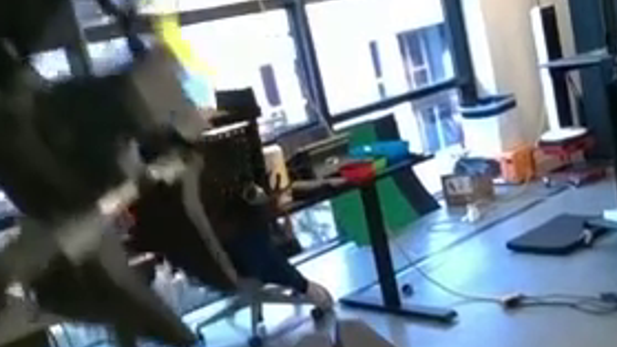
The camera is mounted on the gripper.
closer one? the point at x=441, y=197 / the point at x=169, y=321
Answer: The point at x=169, y=321
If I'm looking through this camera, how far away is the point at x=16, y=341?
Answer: About 1.05 metres
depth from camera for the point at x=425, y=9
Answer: About 5.84 metres
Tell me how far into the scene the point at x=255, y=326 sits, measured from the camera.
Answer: About 3.78 metres
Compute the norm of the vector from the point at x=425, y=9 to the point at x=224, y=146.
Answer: About 3.49 metres
